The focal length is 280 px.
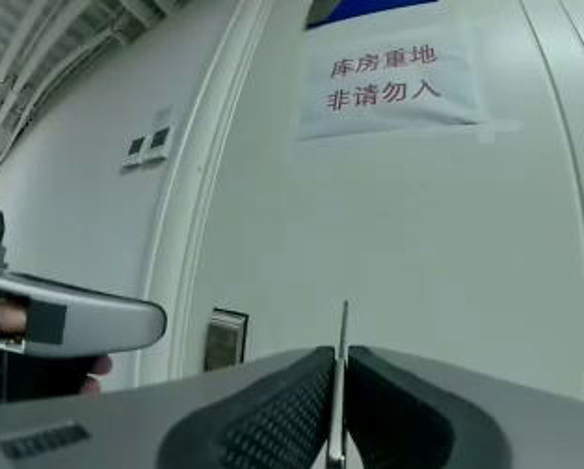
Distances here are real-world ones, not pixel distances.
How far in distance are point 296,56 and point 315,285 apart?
451 mm

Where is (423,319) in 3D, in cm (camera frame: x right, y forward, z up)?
(14.6, 29.3, -10.0)

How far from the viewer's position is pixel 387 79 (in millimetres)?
389

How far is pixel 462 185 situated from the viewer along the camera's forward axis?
11.85 inches

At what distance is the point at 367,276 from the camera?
1.112ft

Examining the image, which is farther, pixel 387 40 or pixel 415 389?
pixel 387 40

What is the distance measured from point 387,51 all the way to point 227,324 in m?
0.518

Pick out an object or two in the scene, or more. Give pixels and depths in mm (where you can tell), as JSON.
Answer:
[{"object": "key", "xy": [337, 399]}, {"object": "door", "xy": [532, 213], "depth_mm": 250}, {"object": "lock", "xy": [225, 339], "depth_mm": 416}]

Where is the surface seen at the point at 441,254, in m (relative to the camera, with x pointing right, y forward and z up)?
(0.174, 0.298, -0.025)

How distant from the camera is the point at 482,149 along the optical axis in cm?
29.5

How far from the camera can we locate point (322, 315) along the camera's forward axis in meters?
0.357

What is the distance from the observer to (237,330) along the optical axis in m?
0.411

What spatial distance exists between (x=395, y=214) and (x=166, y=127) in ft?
1.988

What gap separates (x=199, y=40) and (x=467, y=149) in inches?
33.44

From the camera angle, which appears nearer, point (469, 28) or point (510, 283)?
point (510, 283)

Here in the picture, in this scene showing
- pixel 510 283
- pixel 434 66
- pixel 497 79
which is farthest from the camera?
pixel 434 66

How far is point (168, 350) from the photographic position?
1.546ft

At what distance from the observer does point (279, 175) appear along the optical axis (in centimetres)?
44.9
